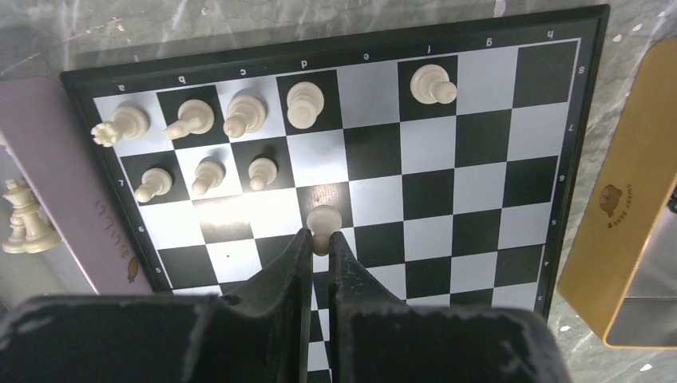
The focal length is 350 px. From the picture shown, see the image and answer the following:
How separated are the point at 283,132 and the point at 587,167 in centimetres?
19.9

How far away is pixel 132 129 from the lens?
0.579 ft

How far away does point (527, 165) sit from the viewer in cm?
20.6

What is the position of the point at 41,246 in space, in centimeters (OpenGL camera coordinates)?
(-18.2, -3.2, -20.9)

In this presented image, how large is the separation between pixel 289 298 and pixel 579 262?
0.25 metres

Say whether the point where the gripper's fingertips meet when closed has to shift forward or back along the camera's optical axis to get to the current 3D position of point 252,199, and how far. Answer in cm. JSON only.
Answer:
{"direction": "forward", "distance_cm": 5.7}

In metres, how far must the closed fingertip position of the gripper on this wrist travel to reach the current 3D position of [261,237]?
0.08

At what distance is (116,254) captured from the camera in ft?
0.68

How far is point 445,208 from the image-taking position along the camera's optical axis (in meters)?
0.21

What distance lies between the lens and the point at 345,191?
20.7cm

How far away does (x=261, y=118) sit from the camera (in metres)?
0.18

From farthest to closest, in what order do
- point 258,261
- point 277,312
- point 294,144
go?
point 258,261 → point 294,144 → point 277,312

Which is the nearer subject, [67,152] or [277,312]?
[277,312]

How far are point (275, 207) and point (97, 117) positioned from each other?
0.11m

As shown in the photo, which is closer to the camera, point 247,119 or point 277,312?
point 277,312

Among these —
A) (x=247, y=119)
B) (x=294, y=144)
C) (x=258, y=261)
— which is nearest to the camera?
(x=247, y=119)

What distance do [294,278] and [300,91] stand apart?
4.37 inches

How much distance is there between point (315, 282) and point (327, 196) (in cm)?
6.5

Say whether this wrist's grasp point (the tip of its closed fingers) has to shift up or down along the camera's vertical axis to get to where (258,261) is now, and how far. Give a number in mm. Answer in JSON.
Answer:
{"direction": "down", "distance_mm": 27}

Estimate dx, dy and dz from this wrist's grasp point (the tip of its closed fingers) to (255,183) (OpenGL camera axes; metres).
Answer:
(-0.036, 0.022, -0.029)

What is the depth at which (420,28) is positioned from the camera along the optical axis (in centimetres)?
17.3

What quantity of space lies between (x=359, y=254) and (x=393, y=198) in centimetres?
4.5

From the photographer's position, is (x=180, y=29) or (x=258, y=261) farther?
(x=258, y=261)

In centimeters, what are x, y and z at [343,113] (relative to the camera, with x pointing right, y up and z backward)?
(0.3, 4.3, -18.7)

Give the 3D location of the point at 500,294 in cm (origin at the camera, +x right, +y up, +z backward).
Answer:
(11.8, -7.3, -24.8)

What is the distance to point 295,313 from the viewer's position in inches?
2.88

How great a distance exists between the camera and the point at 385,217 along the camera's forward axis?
21.6 centimetres
